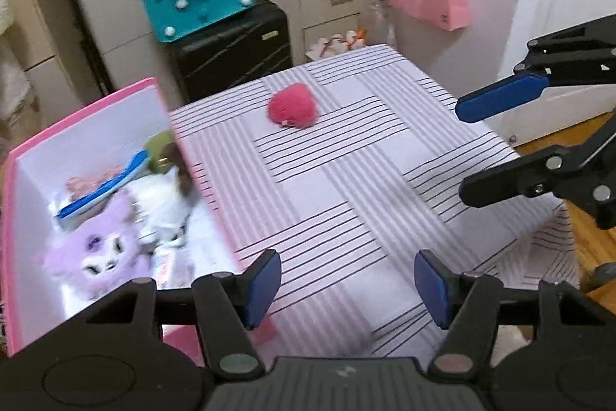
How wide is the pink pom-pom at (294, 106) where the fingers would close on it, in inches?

Around 2.4 in across.

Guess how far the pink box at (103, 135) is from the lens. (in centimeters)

The depth is 36.0 cm.

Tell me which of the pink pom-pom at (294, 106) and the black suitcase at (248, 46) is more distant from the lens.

The black suitcase is the farther one.

